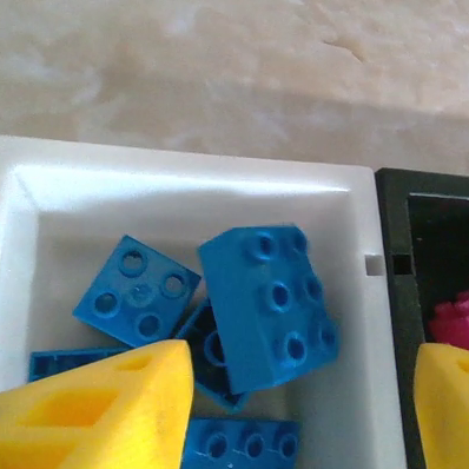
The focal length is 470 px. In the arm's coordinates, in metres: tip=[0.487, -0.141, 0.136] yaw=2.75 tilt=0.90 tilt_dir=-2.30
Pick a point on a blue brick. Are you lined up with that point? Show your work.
Blue brick: pixel (198, 331)
Where the gripper would land if lowered straight down: (242, 370)
Error right in the picture ≈ -0.008 m
Error up in the picture ≈ 0.013 m
Picture right, in the arm's axes = (cos(yaw), sin(yaw)) = (cos(2.75), sin(2.75)) = (-0.924, 0.382)
Picture up, in the arm's axes = (-sin(yaw), cos(yaw)) = (-0.382, -0.924)
Move = error right × picture right + error up × picture up = -0.008 × (-0.924, 0.382) + 0.013 × (-0.382, -0.924) = (0.002, -0.015) m
New position = tip + move = (0.487, -0.141) + (0.002, -0.015) = (0.489, -0.156) m
Distance to move = √(0.002² + (-0.015)²) = 0.015 m
Lined up (within 0.02 m)? 0.015 < 0.02, so yes
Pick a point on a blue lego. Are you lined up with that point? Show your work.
Blue lego: pixel (136, 299)
Where the gripper would land if lowered straight down: (242, 370)
Error right in the picture ≈ -0.030 m
Error up in the picture ≈ 0.022 m
Picture right, in the arm's axes = (cos(yaw), sin(yaw)) = (cos(2.75), sin(2.75)) = (-0.924, 0.382)
Picture up, in the arm's axes = (-sin(yaw), cos(yaw)) = (-0.382, -0.924)
Move = error right × picture right + error up × picture up = -0.030 × (-0.924, 0.382) + 0.022 × (-0.382, -0.924) = (0.019, -0.032) m
New position = tip + move = (0.487, -0.141) + (0.019, -0.032) = (0.506, -0.173) m
Distance to move = √(0.019² + (-0.032)²) = 0.037 m
Lined up (within 0.02 m)? 0.037 ≥ 0.02, so no
